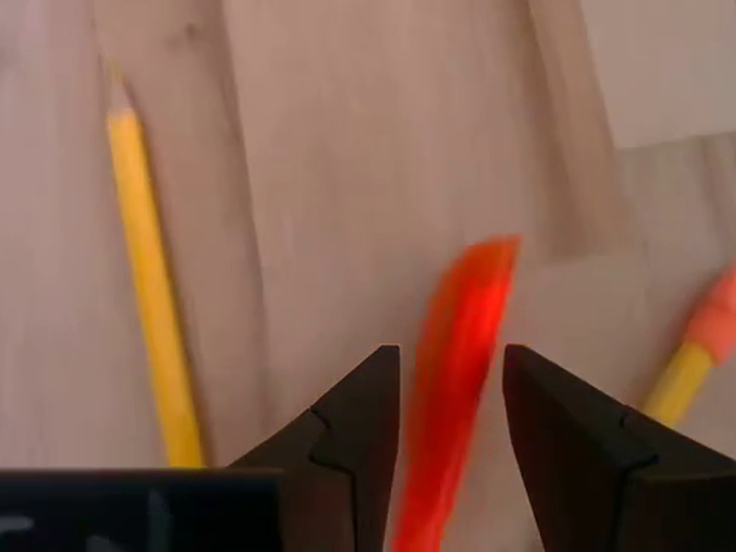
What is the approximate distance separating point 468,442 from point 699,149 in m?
0.095

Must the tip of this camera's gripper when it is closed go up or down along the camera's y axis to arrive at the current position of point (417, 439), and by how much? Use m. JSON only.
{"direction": "down", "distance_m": 0.018}

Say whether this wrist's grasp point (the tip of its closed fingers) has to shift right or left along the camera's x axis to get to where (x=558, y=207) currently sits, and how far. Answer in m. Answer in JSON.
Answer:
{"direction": "right", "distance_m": 0.028}

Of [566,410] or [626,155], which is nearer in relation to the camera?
[566,410]

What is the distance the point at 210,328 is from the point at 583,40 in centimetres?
12.0

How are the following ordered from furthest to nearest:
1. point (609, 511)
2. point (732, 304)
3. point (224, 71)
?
point (224, 71)
point (732, 304)
point (609, 511)

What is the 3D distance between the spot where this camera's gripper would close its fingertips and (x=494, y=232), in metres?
0.035

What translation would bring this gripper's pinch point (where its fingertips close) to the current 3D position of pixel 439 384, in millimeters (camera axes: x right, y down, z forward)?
(-4, 5, 1)

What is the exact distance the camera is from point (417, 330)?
0.393 feet

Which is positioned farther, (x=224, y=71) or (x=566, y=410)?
(x=224, y=71)

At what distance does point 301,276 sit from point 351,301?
1.4 cm

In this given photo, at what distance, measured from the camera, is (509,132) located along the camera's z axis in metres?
0.124

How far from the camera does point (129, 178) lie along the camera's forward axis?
0.126m

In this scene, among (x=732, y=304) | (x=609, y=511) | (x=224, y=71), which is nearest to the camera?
(x=609, y=511)

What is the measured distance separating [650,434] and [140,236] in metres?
0.114

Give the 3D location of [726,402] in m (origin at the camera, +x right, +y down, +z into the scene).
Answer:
(0.087, 0.031, 0.113)

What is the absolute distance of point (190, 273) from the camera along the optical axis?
125mm

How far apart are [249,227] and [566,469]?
8.9 centimetres

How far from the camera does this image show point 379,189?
0.125 metres

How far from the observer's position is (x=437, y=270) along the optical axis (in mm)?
121

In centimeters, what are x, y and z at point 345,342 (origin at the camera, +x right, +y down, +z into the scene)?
(-0.5, 1.6, 12.1)

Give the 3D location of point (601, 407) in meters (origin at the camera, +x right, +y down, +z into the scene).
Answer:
(0.035, 0.020, 0.072)

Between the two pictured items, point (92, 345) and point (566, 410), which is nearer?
point (566, 410)

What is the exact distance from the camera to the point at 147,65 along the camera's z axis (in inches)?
5.24

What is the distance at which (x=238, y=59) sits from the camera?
132 mm

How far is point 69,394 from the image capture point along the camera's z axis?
123 millimetres

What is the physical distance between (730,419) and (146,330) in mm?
141
